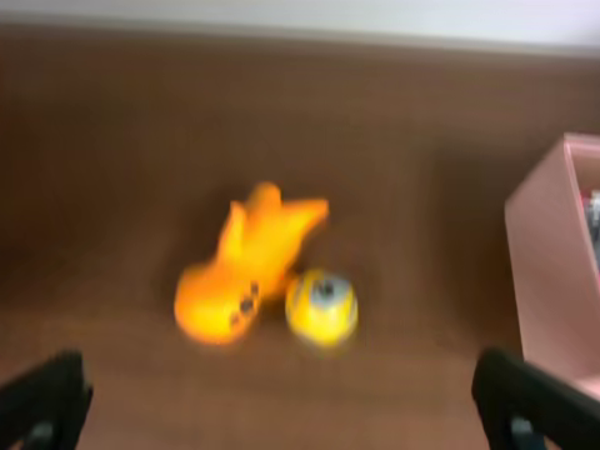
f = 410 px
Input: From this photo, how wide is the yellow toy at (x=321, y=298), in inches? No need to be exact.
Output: That'd be about 2 in.
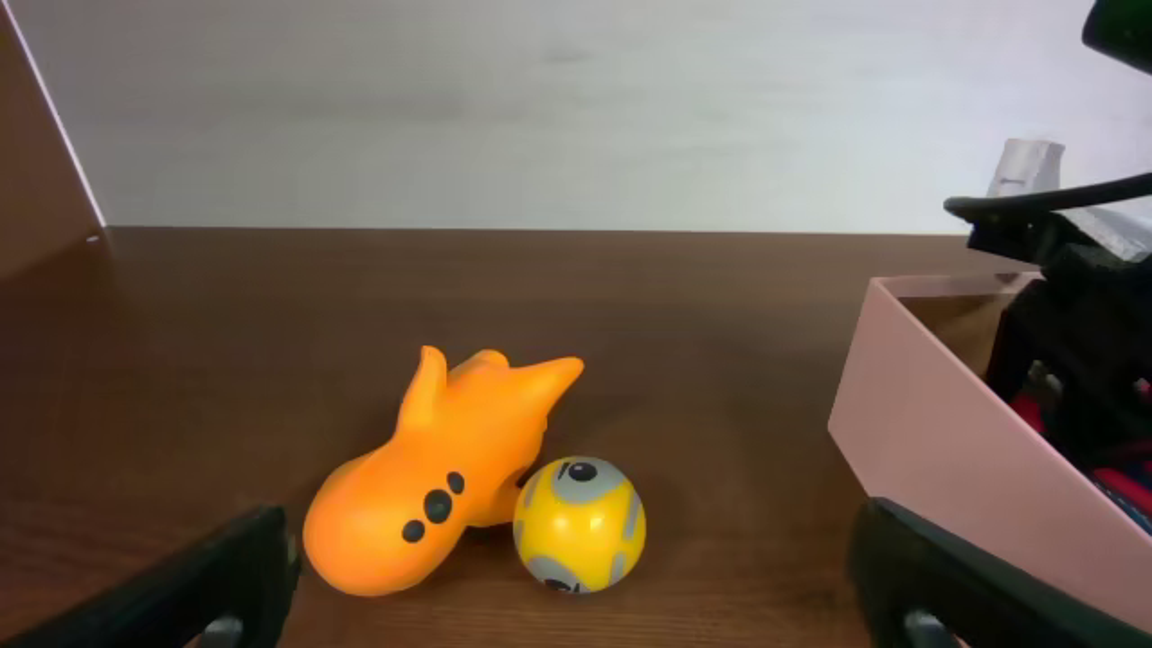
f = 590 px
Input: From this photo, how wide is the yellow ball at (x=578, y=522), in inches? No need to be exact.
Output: That'd be about 2 in.
